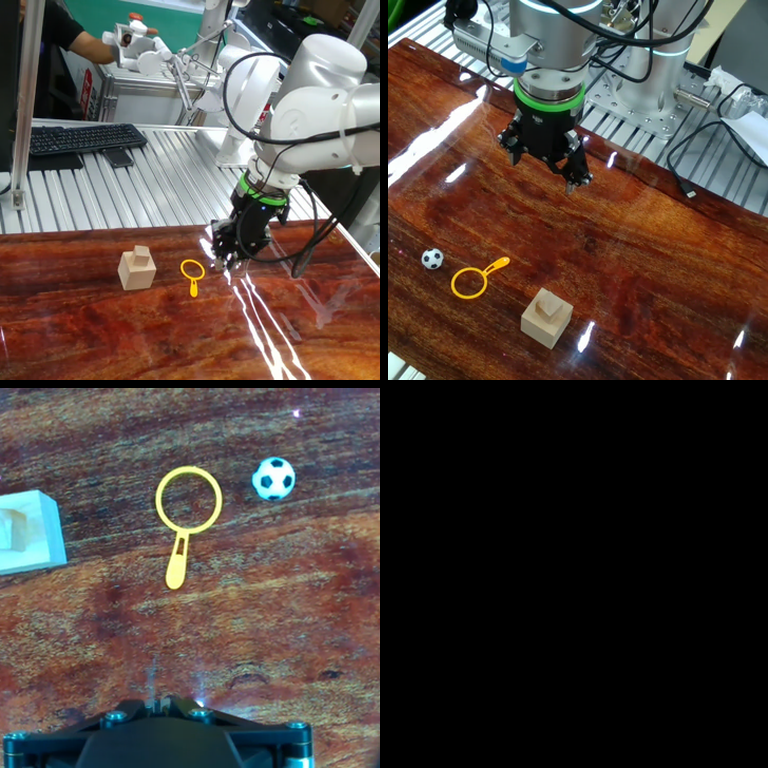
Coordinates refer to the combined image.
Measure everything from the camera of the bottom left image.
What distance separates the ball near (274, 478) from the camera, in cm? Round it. ~39 centimeters
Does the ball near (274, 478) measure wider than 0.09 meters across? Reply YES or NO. NO
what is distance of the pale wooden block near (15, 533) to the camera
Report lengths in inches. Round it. ~14 inches
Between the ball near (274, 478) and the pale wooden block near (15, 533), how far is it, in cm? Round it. ~21 centimeters
